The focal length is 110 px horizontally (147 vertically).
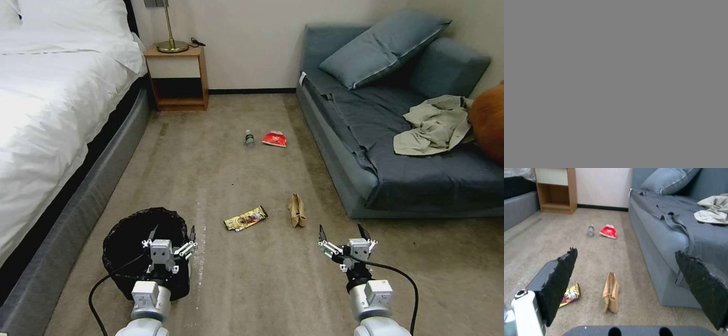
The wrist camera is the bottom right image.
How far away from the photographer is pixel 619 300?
59.0 cm

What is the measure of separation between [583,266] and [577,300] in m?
0.23

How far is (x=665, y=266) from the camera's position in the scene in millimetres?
527

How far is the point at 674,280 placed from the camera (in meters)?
0.51

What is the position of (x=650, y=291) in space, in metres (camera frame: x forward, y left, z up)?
(0.650, -0.195, -0.164)

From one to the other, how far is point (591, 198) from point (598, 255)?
1170 millimetres

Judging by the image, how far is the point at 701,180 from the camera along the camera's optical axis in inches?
45.02

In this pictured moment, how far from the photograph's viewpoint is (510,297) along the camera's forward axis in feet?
1.80

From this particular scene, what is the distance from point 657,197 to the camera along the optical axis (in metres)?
1.00

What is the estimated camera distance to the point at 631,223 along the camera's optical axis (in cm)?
149.7

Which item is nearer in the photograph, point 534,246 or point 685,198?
point 534,246

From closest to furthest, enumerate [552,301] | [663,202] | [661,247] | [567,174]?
[552,301]
[661,247]
[663,202]
[567,174]

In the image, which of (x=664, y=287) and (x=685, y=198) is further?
(x=685, y=198)

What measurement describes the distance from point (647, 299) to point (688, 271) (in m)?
0.54

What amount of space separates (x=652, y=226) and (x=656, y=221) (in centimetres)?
5.3

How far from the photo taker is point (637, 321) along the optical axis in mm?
514

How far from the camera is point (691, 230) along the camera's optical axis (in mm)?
430

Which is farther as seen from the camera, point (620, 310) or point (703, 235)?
point (620, 310)

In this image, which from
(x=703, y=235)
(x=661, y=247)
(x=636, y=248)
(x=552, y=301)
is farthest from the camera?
(x=636, y=248)

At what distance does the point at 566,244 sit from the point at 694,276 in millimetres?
989

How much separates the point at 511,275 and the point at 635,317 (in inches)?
27.99

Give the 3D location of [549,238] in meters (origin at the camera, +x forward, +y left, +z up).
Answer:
(1.004, 0.589, 0.099)

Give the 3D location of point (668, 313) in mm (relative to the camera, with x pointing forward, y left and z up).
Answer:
(554, -255, -221)
